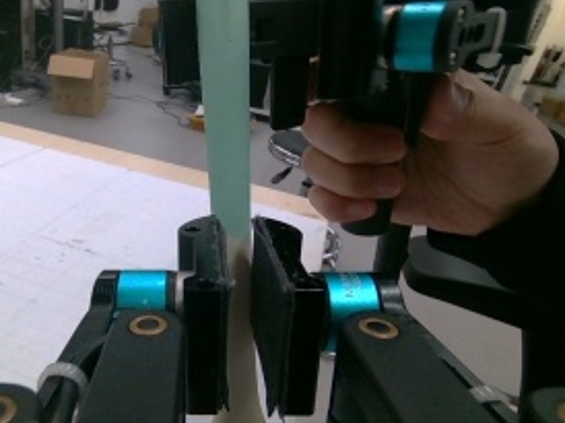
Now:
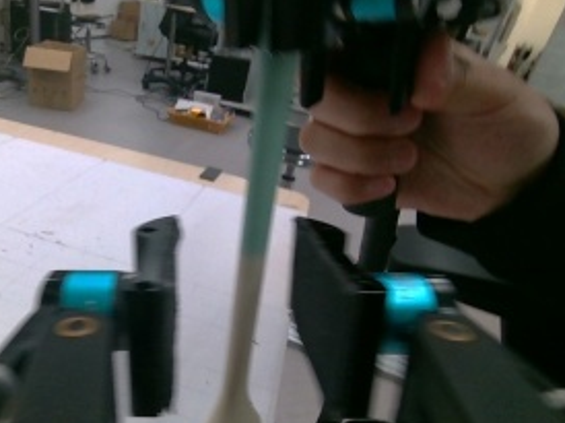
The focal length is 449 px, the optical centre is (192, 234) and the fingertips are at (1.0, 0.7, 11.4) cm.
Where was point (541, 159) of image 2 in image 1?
[539, 183]
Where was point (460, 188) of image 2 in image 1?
[464, 207]
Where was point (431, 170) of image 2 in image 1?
[438, 191]
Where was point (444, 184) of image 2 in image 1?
[449, 204]
